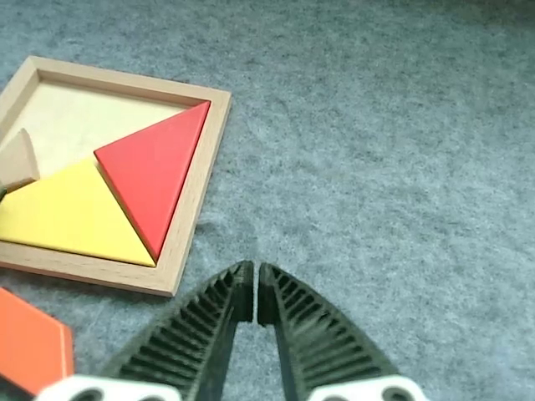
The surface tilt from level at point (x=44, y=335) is 4°.
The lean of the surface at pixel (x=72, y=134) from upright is 90°.
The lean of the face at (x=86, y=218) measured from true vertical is 89°.
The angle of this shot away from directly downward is 30°.
